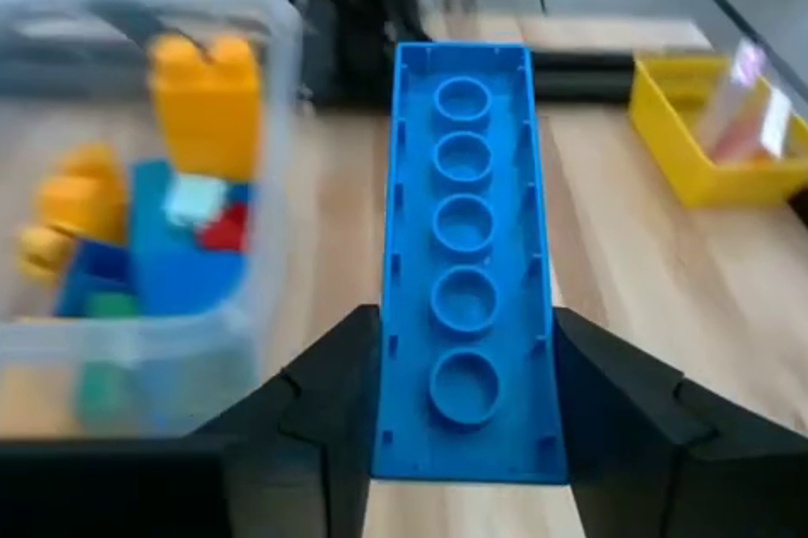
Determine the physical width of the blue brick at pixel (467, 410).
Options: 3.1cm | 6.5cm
3.1cm
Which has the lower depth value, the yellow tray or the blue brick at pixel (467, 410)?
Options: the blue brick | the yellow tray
the blue brick
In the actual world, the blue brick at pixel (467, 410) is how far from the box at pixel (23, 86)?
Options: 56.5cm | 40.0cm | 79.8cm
56.5cm
